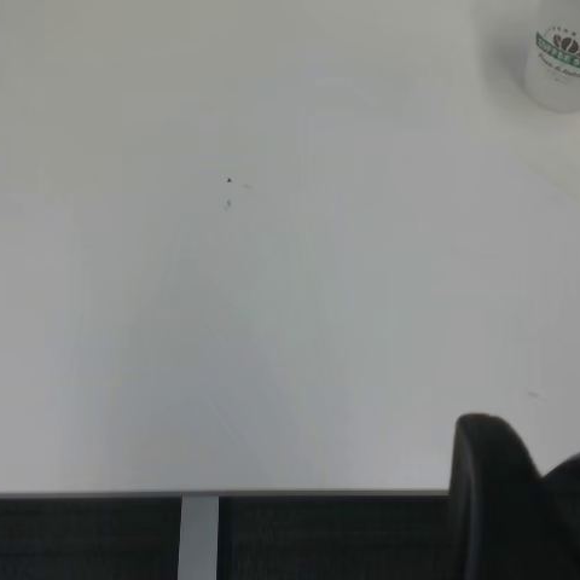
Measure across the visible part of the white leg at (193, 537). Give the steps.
True span: about 6.0 cm
Endpoints: (180, 537), (216, 538)
Span in the image = sqrt((216 - 180)^2 + (538 - 537)^2) = 36 px
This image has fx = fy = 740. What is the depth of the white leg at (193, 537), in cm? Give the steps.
Distance from the camera = focal length * true span / span in the image = 740 * 6.0 / 36 = 123.3 cm
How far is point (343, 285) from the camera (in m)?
0.533
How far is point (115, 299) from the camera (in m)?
0.528
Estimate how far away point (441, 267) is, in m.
0.540
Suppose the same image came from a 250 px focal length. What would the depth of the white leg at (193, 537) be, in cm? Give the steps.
Distance from the camera = focal length * true span / span in the image = 250 * 6.0 / 36 = 41.7 cm
